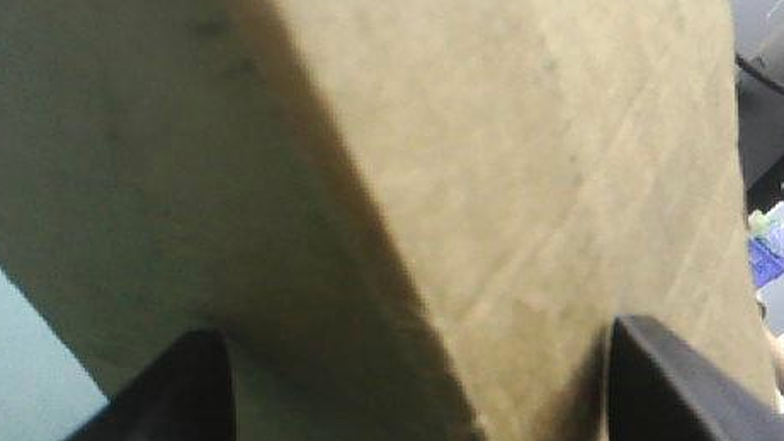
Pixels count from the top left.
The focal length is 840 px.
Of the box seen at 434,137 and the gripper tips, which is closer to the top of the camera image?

the box seen at 434,137

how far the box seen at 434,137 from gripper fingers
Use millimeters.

47

